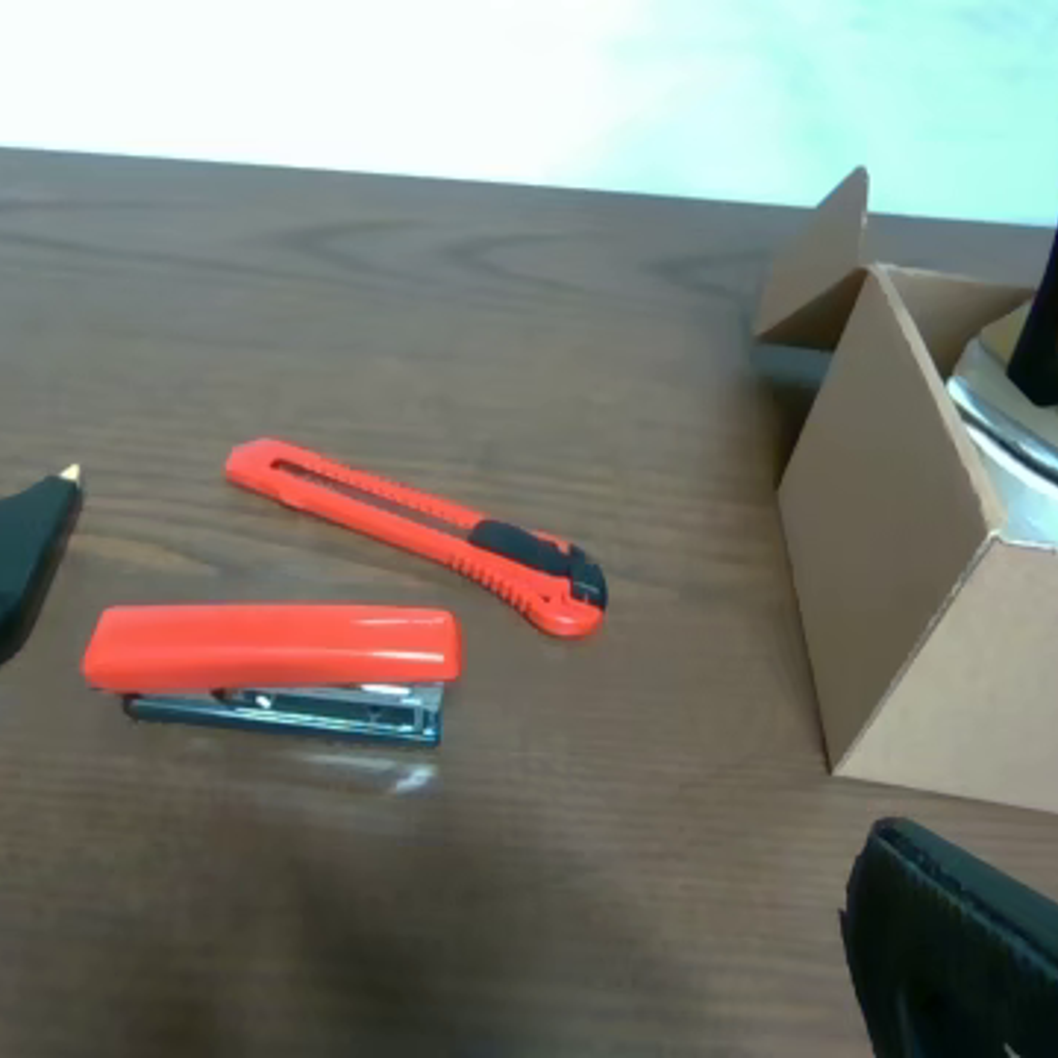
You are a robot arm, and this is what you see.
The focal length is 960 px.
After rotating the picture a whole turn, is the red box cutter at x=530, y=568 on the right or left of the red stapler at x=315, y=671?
Right.
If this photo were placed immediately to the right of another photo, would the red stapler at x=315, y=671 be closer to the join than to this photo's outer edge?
Yes.
